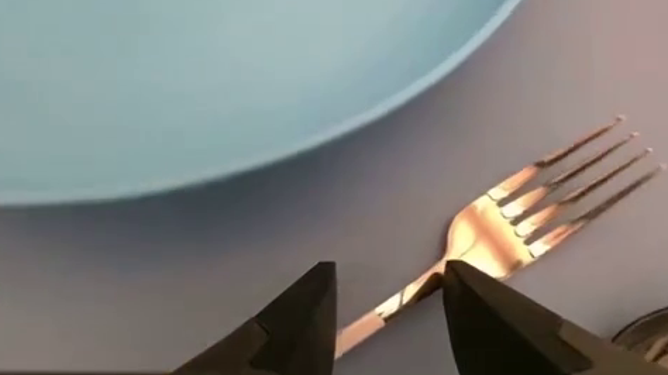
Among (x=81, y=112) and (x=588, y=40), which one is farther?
(x=588, y=40)

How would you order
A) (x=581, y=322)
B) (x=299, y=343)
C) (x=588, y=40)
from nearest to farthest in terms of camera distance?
(x=299, y=343), (x=581, y=322), (x=588, y=40)

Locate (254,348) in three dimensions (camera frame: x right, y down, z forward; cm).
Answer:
(-1.1, 2.3, 6.3)

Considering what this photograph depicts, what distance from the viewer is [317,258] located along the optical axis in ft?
0.36

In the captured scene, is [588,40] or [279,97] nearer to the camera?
[279,97]

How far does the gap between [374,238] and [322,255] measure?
1.4 centimetres

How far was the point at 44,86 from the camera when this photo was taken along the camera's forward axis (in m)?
0.11

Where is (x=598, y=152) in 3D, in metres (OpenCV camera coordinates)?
(0.073, -0.010, 0.124)

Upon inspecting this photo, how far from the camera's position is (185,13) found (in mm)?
121

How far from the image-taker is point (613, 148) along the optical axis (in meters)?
0.12

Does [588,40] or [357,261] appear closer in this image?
[357,261]

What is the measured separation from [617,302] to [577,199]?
28 millimetres

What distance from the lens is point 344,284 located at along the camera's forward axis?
109 mm

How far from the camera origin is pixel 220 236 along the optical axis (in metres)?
0.11

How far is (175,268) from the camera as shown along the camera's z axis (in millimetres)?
108

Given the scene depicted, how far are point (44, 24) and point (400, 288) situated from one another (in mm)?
114

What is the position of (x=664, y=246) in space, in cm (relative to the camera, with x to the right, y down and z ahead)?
(8.8, 1.6, 11.7)

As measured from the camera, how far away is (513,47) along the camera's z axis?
133 millimetres

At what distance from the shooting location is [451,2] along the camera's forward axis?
115 mm

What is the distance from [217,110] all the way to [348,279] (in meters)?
0.05

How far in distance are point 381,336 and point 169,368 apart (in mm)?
48

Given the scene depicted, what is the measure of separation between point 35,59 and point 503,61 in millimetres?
126

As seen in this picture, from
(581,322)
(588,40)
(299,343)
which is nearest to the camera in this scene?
(299,343)
